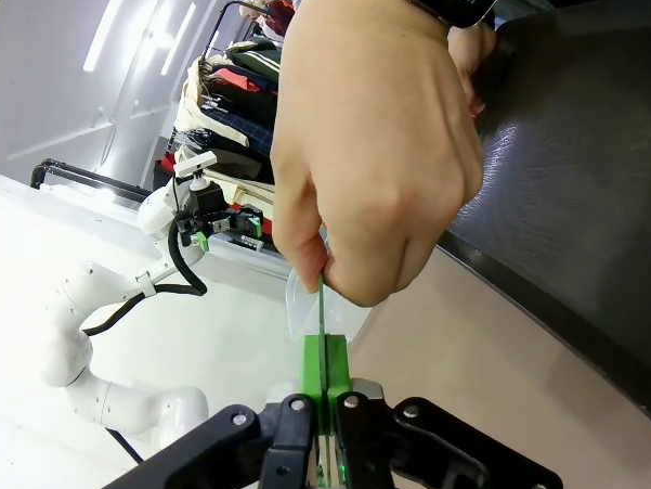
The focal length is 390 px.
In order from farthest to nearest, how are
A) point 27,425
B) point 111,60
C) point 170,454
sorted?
point 111,60, point 27,425, point 170,454

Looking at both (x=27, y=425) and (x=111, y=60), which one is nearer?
(x=27, y=425)

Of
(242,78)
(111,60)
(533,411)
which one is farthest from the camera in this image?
(111,60)

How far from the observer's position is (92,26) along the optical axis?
2.217m

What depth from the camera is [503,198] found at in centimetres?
33.5

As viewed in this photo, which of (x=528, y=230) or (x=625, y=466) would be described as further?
(x=528, y=230)

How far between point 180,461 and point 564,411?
0.287 m

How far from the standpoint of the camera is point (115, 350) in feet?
6.041

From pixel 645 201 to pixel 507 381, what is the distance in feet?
0.663

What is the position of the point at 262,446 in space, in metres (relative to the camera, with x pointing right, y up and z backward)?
(-0.016, -0.053, -0.093)

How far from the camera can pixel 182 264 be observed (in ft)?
2.236

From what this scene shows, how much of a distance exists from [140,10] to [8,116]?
1.845m

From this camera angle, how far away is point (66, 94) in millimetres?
2331

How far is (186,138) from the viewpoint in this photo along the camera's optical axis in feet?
5.699

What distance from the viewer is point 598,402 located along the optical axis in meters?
0.220

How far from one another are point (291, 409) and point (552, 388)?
26.3 centimetres

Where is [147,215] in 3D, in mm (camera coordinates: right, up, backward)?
(-363, 61, -745)

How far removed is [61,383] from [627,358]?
2.984ft

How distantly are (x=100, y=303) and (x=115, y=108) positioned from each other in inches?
139.99

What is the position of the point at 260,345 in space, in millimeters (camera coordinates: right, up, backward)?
(-328, -509, -1920)

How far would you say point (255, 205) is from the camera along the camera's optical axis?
179.7 cm

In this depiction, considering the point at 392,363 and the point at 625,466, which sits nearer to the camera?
the point at 625,466

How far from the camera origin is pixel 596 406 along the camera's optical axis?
22.0 cm
